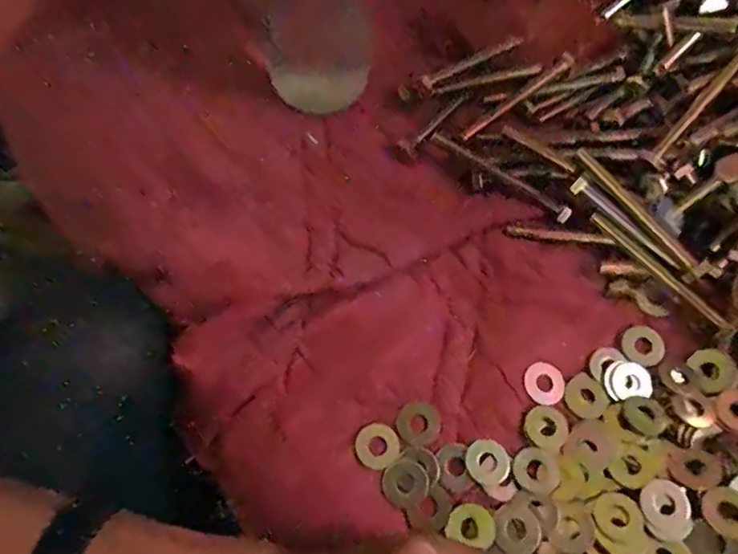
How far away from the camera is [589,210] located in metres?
0.349

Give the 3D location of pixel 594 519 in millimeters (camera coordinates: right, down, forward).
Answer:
(119, 128, 288)

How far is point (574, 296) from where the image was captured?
13.64 inches

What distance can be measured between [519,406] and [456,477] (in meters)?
0.055

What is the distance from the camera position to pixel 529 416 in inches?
12.34

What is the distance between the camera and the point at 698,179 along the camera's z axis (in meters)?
0.341

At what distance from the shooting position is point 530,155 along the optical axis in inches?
14.74

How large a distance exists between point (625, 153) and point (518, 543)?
249 mm

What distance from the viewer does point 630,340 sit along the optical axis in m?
0.333

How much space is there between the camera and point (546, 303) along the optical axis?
344mm

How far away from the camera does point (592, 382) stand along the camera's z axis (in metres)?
0.324

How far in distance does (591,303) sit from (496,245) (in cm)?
6.9

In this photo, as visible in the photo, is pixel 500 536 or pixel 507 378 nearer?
pixel 500 536

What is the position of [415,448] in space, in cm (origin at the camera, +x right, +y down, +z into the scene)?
(2.6, 9.6, 30.7)

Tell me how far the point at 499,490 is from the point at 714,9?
1.119 ft

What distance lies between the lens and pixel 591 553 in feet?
0.928

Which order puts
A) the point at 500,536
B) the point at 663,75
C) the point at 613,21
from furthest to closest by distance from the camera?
the point at 613,21
the point at 663,75
the point at 500,536

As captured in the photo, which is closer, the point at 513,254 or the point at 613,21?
the point at 513,254

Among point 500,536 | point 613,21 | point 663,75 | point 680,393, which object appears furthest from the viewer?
point 613,21

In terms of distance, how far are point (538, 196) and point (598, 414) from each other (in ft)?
0.472

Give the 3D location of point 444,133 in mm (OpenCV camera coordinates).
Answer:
(53, -100, 381)

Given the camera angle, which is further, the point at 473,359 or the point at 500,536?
the point at 473,359

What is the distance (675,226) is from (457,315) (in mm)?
145
